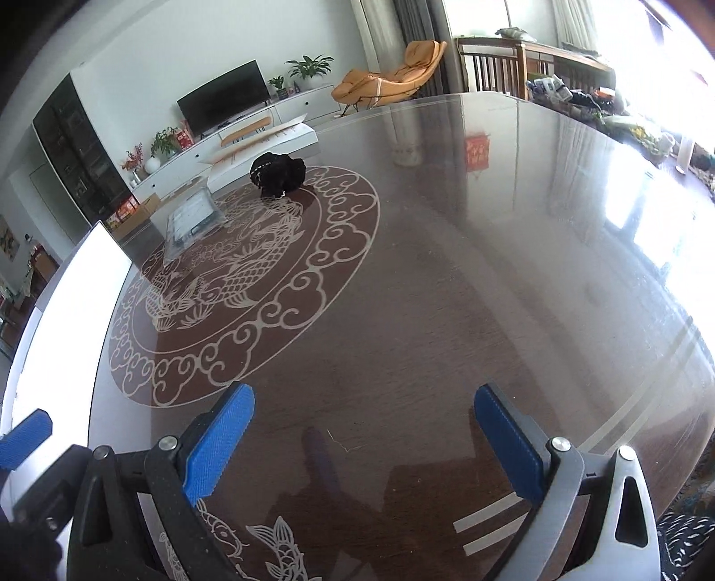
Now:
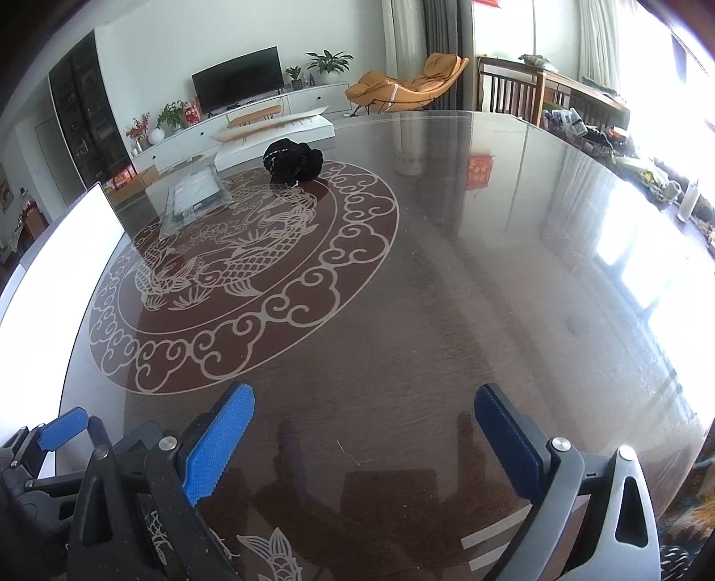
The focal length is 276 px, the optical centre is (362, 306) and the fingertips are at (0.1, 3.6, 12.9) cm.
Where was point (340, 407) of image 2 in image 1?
[331, 399]
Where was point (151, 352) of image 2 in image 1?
[165, 370]
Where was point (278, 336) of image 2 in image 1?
[273, 340]
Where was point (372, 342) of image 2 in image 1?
[357, 335]
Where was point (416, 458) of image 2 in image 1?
[403, 443]
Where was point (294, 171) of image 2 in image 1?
[279, 183]
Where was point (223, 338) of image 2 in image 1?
[225, 348]
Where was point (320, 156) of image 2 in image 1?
[302, 164]
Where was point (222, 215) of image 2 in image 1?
[218, 234]
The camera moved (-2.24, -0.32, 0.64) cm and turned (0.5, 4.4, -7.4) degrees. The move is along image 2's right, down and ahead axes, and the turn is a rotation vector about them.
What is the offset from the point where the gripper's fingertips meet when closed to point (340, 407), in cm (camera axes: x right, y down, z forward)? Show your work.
Same point in image 1: (331, 399)
Lens distortion: small
Without the rotation = (331, 399) rotated by (-0.5, -4.4, 7.4) degrees = (297, 397)
Disparity in x = 297 - 340 = -43 px
Pixels from centre = 297 - 362 = -65 px
Depth = (focal length * move right - pixels from centre * move ahead) / disparity = (276 * (-2.24) - (-65) * 0.64) / (-43) = (-618.24 - (-41.6)) / (-43) = -576.64 / (-43) = 13.4 cm
Right of the camera: about -1.1 cm
Down from the camera: about 5.1 cm
Offset = (right, down, depth) - fingertips = (-1.1, 5.1, 13.4) - (0.1, 3.6, 12.9) = (-1.2, 1.5, 0.5) cm
Between the fingers? maybe
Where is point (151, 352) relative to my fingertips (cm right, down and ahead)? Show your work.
Same point in image 1: (165, 370)
Lens distortion: significant, but it mostly cancels in the depth
Without the rotation = (165, 370) rotated by (-0.5, -4.4, 7.4) degrees = (123, 348)
Disparity in x = 123 - 151 = -28 px
Pixels from centre = 123 - 362 = -239 px
Depth = (focal length * move right - pixels from centre * move ahead) / disparity = (276 * (-2.24) - (-239) * 0.64) / (-28) = (-618.24 - (-152.96)) / (-28) = -465.28 / (-28) = 16.6 cm
Right of the camera: about -16.3 cm
Down from the camera: about 3.6 cm
Offset = (right, down, depth) - fingertips = (-16.3, 3.6, 16.6) - (0.1, 3.6, 12.9) = (-16.4, 0.0, 3.7) cm
Between the fingers? no
